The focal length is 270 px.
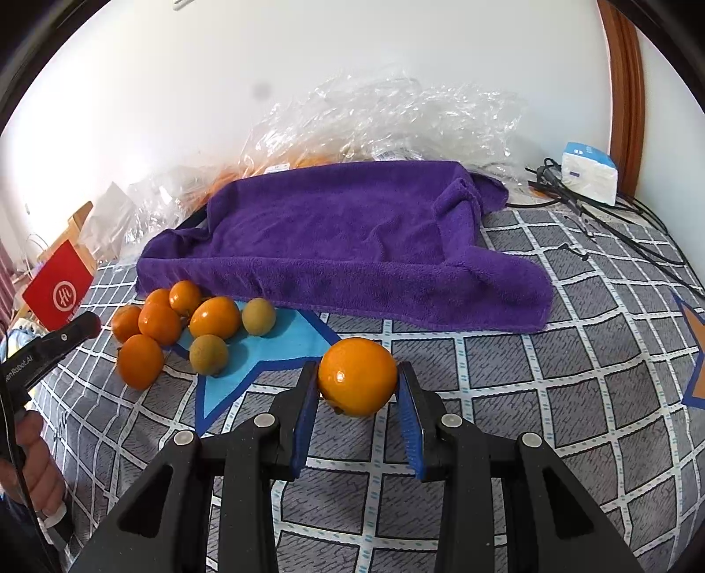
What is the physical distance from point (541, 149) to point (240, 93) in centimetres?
56.5

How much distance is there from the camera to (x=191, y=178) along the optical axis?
0.375m

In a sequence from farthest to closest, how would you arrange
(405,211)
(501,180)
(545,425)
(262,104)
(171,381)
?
(262,104) > (501,180) > (405,211) > (171,381) > (545,425)

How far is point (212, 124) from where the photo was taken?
414 millimetres

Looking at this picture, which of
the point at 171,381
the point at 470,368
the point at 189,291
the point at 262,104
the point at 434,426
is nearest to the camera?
the point at 434,426

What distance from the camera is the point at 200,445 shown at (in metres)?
0.062

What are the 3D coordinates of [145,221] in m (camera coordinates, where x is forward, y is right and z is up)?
(0.341, -0.358, 0.133)

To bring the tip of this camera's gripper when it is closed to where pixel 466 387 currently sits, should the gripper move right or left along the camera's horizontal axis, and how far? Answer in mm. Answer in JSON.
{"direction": "right", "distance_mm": 55}

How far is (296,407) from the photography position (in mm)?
82

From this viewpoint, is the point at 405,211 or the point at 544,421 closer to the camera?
the point at 544,421

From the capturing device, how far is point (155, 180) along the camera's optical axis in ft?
1.179

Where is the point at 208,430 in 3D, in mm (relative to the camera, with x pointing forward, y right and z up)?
(128, -86, -75)

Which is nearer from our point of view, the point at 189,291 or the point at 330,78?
the point at 189,291

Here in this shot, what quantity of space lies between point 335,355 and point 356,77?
452mm

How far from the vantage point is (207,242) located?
290 millimetres

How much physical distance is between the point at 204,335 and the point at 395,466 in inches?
5.48

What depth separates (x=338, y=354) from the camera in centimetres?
10.6

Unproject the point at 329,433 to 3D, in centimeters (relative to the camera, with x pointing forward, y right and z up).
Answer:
(12.2, -1.4, -6.5)

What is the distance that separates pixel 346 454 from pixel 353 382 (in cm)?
4.4

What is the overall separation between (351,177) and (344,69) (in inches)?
9.23

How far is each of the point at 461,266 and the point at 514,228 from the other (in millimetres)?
126

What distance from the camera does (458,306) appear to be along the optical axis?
146 millimetres

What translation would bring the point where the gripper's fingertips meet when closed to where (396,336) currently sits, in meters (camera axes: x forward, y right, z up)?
(0.030, 0.022, 0.015)

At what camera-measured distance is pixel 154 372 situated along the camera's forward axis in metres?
0.151

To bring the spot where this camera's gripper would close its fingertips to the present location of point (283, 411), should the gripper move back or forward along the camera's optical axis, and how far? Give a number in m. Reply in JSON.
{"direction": "back", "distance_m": 0.049}

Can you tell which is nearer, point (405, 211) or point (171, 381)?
point (171, 381)

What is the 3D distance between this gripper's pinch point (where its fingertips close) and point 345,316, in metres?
0.055
